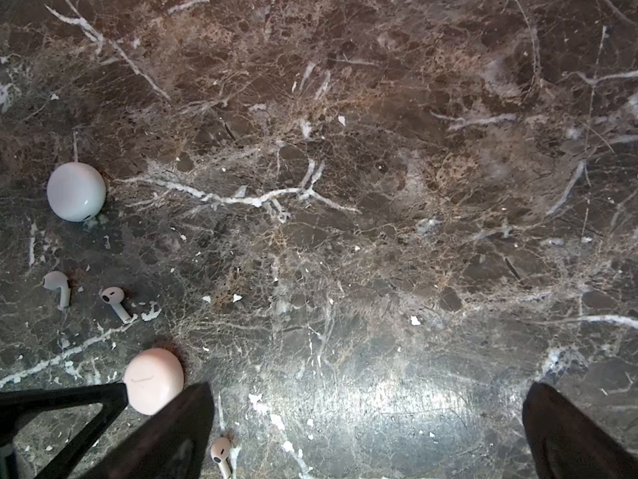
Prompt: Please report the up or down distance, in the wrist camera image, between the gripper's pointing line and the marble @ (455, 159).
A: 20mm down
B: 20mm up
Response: B

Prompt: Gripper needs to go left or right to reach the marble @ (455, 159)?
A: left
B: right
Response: B

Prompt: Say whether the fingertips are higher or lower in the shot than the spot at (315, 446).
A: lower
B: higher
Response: B

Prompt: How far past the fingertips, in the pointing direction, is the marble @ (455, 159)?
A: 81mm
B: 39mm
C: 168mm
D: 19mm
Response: C

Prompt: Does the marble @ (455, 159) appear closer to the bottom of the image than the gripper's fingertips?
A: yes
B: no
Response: B

